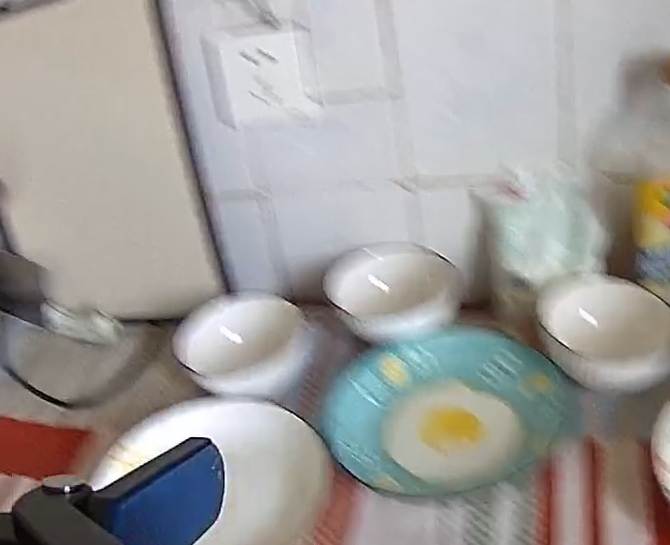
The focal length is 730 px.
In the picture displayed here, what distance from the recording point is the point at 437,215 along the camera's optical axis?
2.341 feet

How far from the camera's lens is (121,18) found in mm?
647

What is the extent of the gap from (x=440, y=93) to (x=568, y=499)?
36.3cm

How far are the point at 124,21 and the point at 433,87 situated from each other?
0.965 feet

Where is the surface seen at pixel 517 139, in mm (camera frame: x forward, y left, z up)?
(650, -163, 121)

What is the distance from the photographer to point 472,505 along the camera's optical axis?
1.738 feet

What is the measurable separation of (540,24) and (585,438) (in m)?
0.348

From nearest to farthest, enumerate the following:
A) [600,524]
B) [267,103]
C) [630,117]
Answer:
[600,524] < [630,117] < [267,103]

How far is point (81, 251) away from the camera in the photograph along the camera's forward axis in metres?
0.782

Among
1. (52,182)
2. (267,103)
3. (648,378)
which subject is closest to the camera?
(648,378)

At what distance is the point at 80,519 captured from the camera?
0.280ft

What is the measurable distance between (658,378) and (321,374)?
0.306 meters

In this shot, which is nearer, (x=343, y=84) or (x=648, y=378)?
(x=648, y=378)

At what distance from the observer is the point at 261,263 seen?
793mm

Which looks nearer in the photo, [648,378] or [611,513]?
[611,513]

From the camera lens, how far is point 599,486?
519 millimetres

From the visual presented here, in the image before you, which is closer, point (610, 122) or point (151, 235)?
point (610, 122)

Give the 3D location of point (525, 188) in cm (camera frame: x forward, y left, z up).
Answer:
(66.6, -17.5, 7.8)

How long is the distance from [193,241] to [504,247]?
30.7 centimetres

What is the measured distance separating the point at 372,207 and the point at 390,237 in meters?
0.037

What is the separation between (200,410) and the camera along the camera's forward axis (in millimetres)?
632

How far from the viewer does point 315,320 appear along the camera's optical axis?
764mm

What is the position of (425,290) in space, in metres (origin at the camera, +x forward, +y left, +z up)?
(0.712, -0.087, -0.018)
